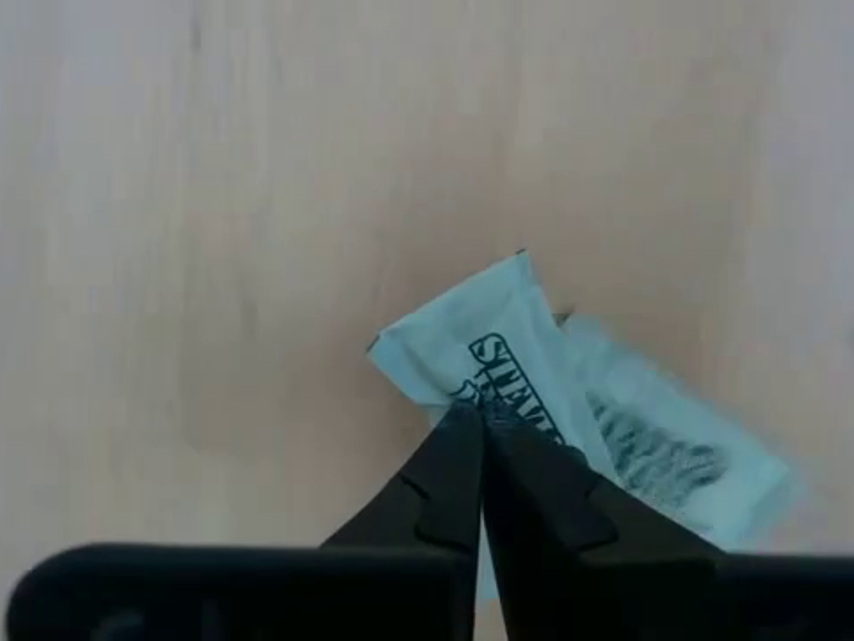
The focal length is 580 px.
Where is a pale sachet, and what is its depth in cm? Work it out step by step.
Pixel: (698, 469)
Endpoints: (577, 380), (771, 522)
Apparent size = sqrt((771 - 577)^2 + (522 - 380)^2) = 240 px
True size ≈ 5.3 cm
Distance from the camera = focal length * true size / apparent size = 580 * 5.3 / 240 = 12.8 cm
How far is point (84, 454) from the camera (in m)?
0.127
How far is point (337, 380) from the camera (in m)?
0.124
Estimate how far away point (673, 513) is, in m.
0.123
